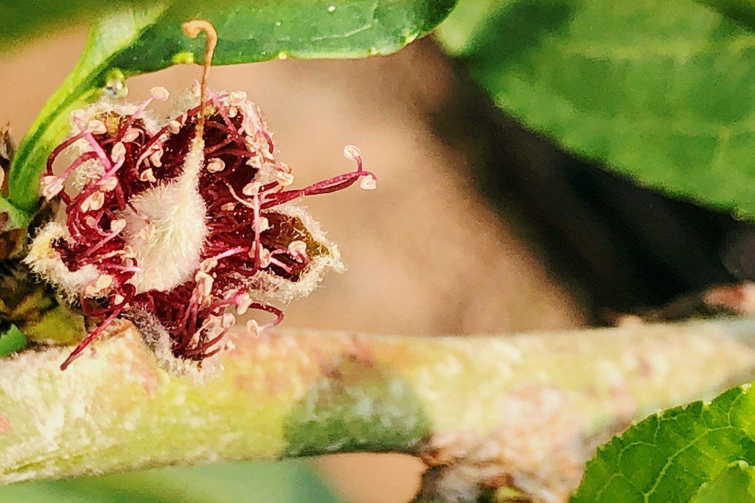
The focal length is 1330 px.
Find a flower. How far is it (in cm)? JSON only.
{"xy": [178, 220], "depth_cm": 7.3}
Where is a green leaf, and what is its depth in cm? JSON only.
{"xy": [239, 44], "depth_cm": 7.5}
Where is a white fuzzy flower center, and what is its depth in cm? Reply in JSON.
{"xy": [168, 229], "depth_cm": 7.3}
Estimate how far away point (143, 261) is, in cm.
7.4
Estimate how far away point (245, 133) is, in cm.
7.7
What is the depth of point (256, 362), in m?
0.081
